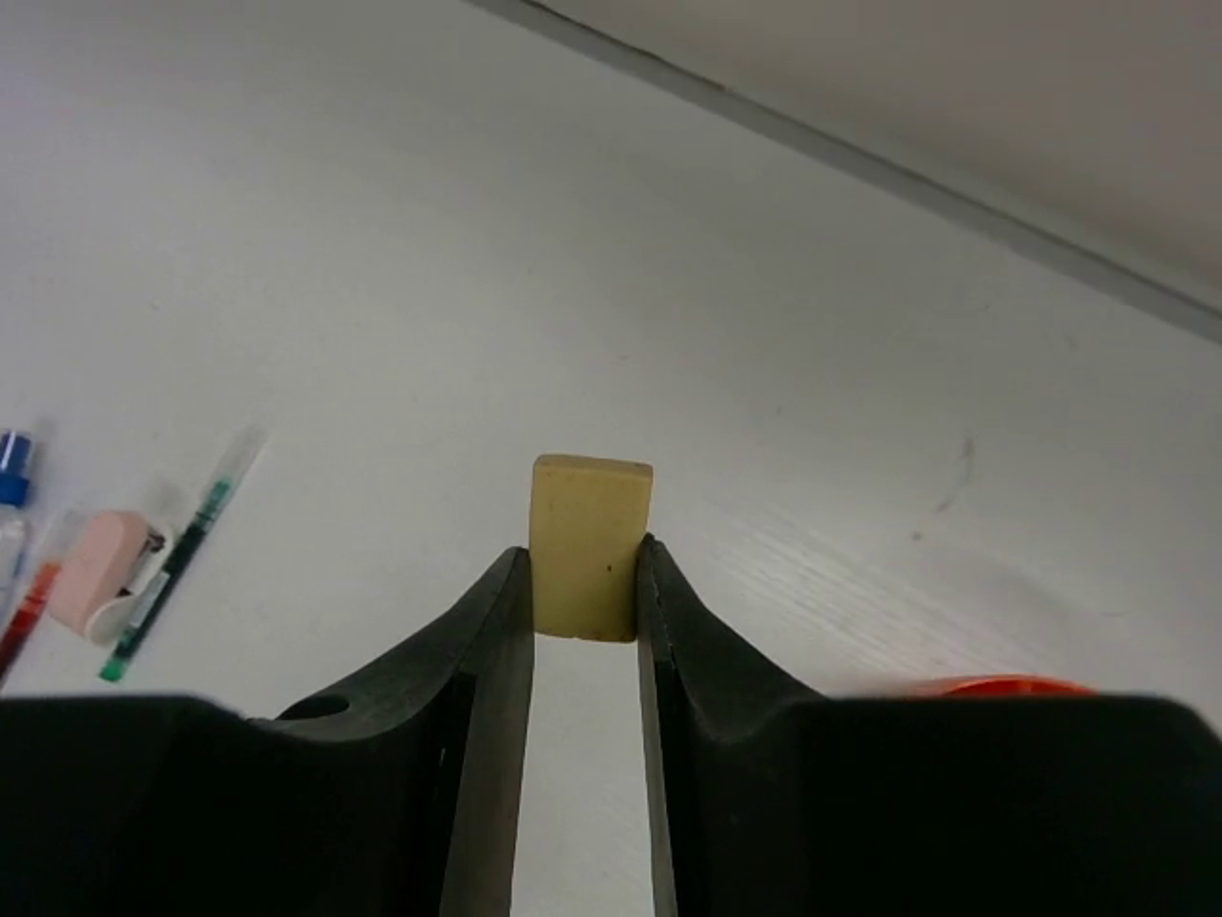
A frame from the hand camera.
Query: Facing the same way as the lens, would the bottle located at <14, 444> be off to your right or left?
Result: left
Query: Dragging both straight at the camera, does the bottle located at <14, 444> reach it after the tiny tan cube located at <587, 501>?
Result: yes
Query: If the photo were rotated 90 degrees counterclockwise, would the tiny tan cube located at <587, 501> appear below or above the bottle located at <14, 444>?
Result: above
